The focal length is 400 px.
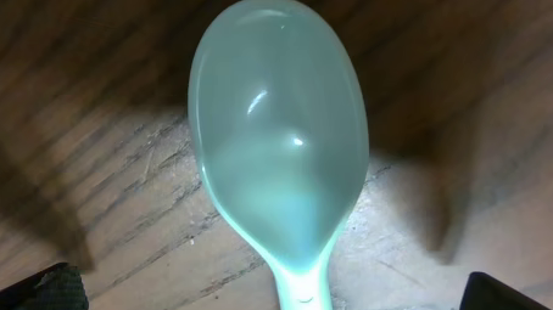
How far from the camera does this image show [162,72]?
7.5 cm

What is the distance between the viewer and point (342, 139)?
0.077m

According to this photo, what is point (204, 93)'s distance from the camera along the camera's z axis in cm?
7.2

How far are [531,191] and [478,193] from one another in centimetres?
1.3

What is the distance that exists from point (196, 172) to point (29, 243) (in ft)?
0.156

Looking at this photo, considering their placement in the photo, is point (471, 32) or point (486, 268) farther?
point (486, 268)

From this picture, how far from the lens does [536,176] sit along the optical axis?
0.091 m

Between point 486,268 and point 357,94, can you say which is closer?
point 357,94

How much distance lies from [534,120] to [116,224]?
95mm

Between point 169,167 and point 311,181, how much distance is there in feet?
0.101

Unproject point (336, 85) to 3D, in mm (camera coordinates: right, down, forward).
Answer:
(11, -13, 73)

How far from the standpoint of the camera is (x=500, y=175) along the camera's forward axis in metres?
0.090

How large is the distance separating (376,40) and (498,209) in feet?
0.174

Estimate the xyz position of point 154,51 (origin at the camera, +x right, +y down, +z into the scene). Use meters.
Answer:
(-0.023, -0.019, 0.073)

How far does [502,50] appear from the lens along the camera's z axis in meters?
0.076

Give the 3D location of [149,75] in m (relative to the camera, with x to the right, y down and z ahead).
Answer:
(-0.024, -0.015, 0.075)

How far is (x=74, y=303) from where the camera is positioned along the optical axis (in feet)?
0.302

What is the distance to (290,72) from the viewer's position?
71 millimetres

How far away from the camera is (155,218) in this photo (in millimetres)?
92
